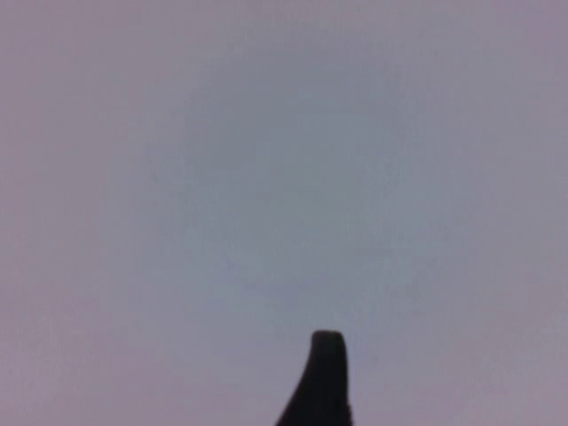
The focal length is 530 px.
[INFO] camera depth of the spot at (335,352): 10.3 cm
[INFO] the spot at (325,378) distance from lens: 9.3 cm
[INFO] depth at the spot at (236,14): 21.7 cm
[INFO] depth reading for the spot at (327,384): 9.1 cm
[INFO] distance from the spot at (327,384) to the spot at (236,14): 17.0 cm
